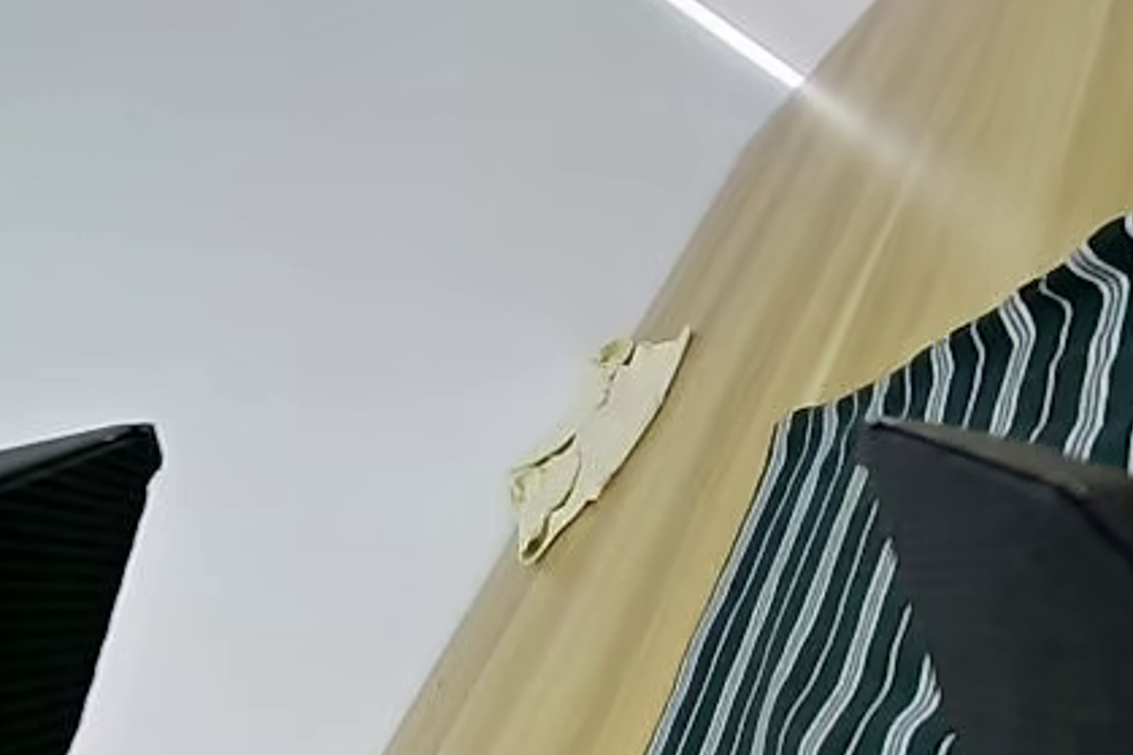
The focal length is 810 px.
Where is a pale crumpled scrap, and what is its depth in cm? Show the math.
Position in the image: (593, 442)
Edges: (515, 543), (658, 342)
Size in the image = sqrt((658 - 515)^2 + (543 - 342)^2) = 247 px
True size: about 21.5 cm
Distance from the camera = focal length * true size / size in the image = 810 * 21.5 / 247 = 70.5 cm
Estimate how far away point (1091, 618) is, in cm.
6.2
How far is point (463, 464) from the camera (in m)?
0.758
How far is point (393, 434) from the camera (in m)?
0.744
